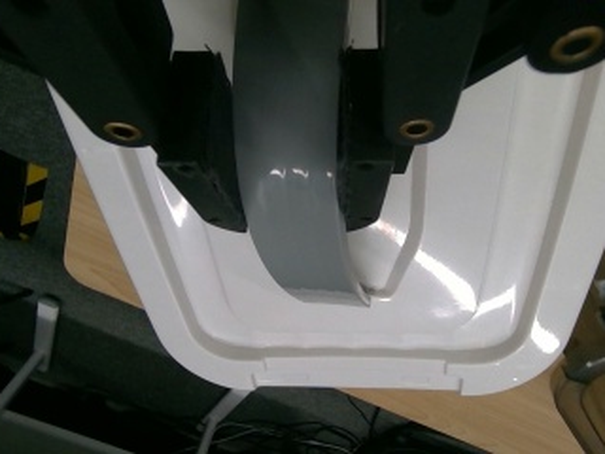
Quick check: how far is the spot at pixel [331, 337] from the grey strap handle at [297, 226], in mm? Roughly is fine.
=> roughly 119 mm
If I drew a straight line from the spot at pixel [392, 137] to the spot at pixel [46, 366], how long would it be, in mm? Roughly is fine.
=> roughly 2096 mm
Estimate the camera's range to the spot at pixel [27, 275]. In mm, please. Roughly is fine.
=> roughly 1459 mm
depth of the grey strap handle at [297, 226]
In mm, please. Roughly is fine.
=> roughly 90 mm
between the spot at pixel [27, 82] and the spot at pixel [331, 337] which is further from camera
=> the spot at pixel [27, 82]
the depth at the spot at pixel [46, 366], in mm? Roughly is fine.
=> roughly 1766 mm
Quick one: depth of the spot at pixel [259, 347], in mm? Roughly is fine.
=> roughly 203 mm
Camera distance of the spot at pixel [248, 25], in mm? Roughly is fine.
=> roughly 78 mm
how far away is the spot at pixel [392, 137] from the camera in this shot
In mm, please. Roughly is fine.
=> roughly 68 mm
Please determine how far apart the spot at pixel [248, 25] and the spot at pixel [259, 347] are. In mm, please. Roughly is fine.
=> roughly 159 mm
